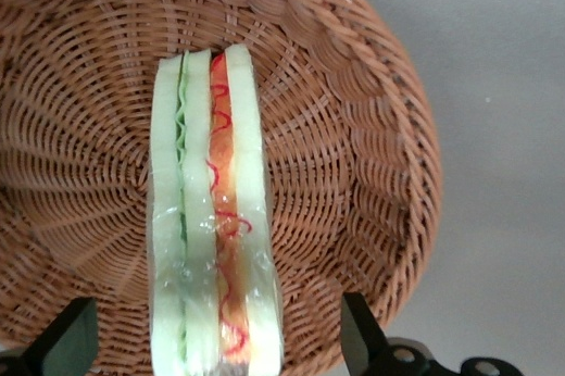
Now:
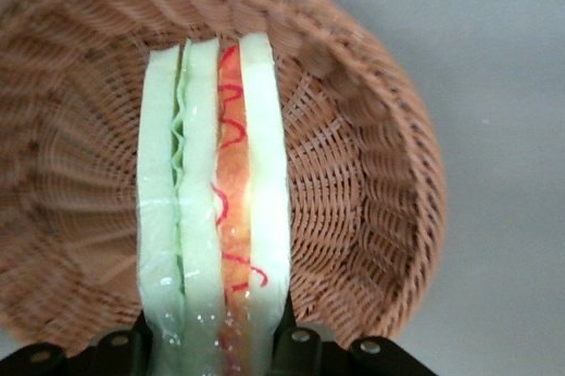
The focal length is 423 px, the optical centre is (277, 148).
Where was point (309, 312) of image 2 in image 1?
[293, 300]
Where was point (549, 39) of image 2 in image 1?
[562, 9]
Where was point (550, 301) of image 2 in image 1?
[547, 291]
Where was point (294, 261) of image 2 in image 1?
[278, 247]
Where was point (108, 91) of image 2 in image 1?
[72, 60]
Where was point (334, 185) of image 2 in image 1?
[321, 167]
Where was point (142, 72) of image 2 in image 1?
[109, 40]
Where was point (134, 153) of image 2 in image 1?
[104, 131]
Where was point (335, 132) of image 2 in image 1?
[322, 108]
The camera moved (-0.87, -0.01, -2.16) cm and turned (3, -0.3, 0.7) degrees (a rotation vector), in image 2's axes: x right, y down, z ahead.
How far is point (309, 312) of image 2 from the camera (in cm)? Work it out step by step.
Match in image 1: (293, 300)
Lens distortion: small
Corrected for the turn = (293, 300) rotated by (-3, 0.3, -0.7) degrees = (298, 325)
Parallax in y = 325 - 312 = 13 px
Pixels from centre = 325 - 148 = 177 px
Depth = (focal length * move down - pixels from centre * move ahead) / parallax = (423 * (-0.01) - 177 * (-2.16)) / 13 = (-4.23 - (-382.32)) / 13 = 378.09 / 13 = 29.1 cm
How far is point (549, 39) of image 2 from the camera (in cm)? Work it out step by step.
Match in image 1: (562, 9)
Lens distortion: small
Corrected for the turn = (562, 9) rotated by (-3, 0.3, -0.7) degrees = (559, 29)
Parallax in x = 559 - 549 = 10 px
Pixels from centre = 559 - 277 = 282 px
Depth = (focal length * move right - pixels from centre * move ahead) / parallax = (423 * (-0.87) - 282 * (-2.16)) / 10 = (-368.01 - (-609.12)) / 10 = 241.11 / 10 = 24.1 cm
